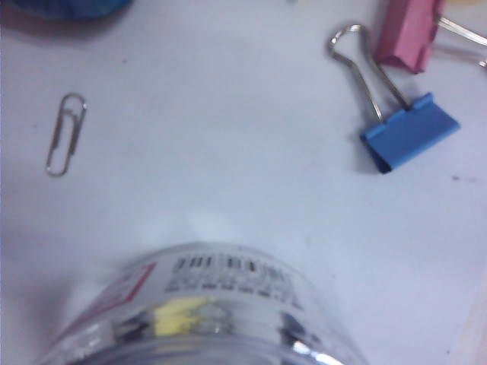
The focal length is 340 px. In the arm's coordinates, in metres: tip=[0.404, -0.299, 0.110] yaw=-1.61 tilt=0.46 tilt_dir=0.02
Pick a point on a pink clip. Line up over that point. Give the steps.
Pink clip: at (409, 28)
Going straight down, the gripper lands at: (226, 287)
Gap right in the picture ≈ 0.056 m
Gap up in the picture ≈ 0.087 m
Picture right, in the arm's axes = (cos(yaw), sin(yaw)) = (cos(-1.61), sin(-1.61)) = (-0.039, -0.999)
Picture up, in the arm's axes = (-sin(yaw), cos(yaw)) = (0.999, -0.039)
Move = gap right × picture right + gap up × picture up = 0.056 × (-0.039, -0.999) + 0.087 × (0.999, -0.039) = (0.085, -0.059) m
Target = tip + move = (0.404, -0.299) + (0.085, -0.059) = (0.489, -0.358) m
Length of the move = √(0.085² + (-0.059)²) = 0.103 m
Lined up before moving (within 0.02 m)? 0.103 ≥ 0.02, so no
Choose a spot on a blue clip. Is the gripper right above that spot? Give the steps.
Blue clip: at (394, 141)
Going straight down, the gripper lands at: (226, 287)
Gap right in the picture ≈ 0.054 m
Gap up in the picture ≈ 0.052 m
Picture right, in the arm's axes = (cos(yaw), sin(yaw)) = (cos(-1.61), sin(-1.61)) = (-0.039, -0.999)
Picture up, in the arm's axes = (-sin(yaw), cos(yaw)) = (0.999, -0.039)
Move = gap right × picture right + gap up × picture up = 0.054 × (-0.039, -0.999) + 0.052 × (0.999, -0.039) = (0.050, -0.056) m
Target = tip + move = (0.404, -0.299) + (0.050, -0.056) = (0.454, -0.355) m
Length of the move = √(0.050² + (-0.056)²) = 0.075 m
Lined up (within 0.02 m)? 0.075 ≥ 0.02, so no
